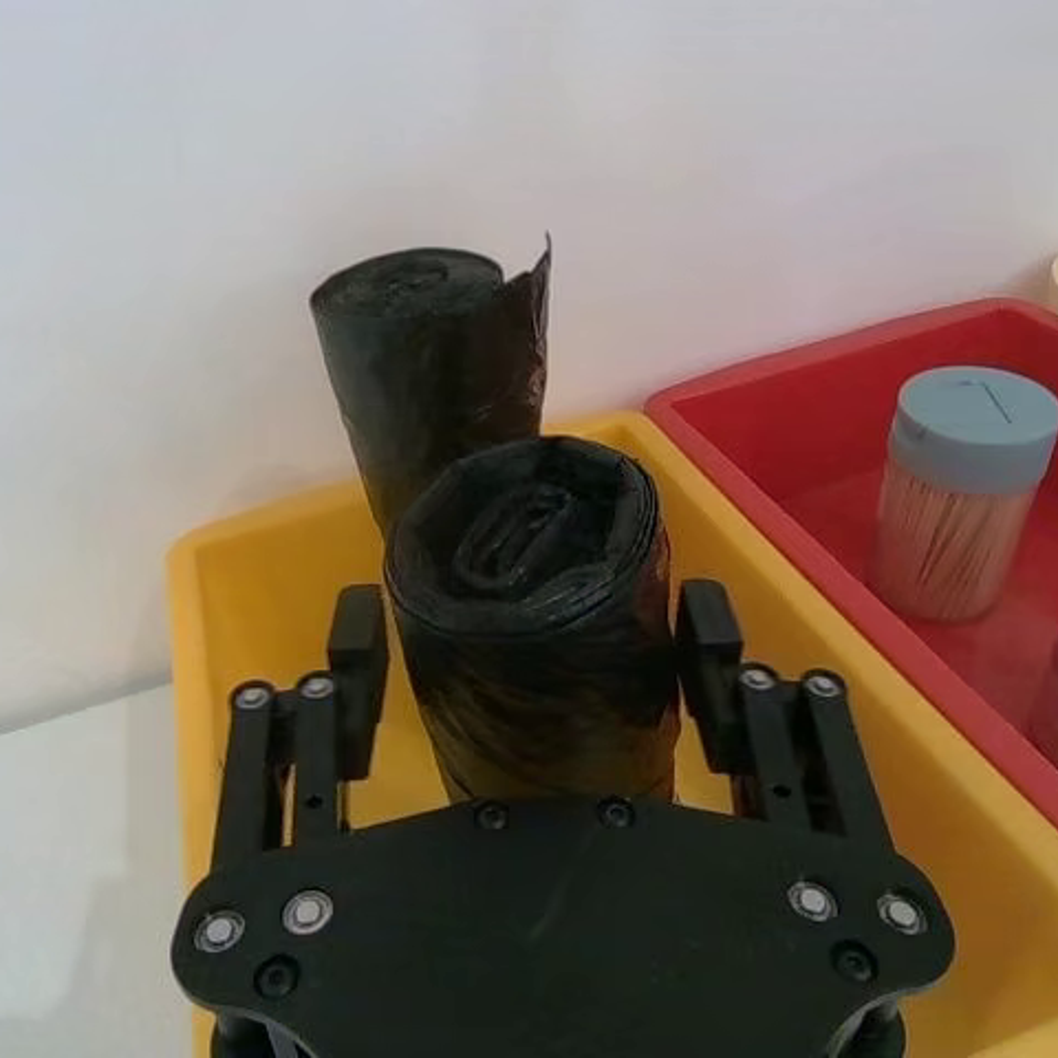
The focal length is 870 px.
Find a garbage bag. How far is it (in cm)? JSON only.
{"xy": [433, 342], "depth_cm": 20.5}
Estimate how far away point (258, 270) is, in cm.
28.5
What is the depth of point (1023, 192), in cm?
36.8
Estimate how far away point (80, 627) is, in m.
0.338
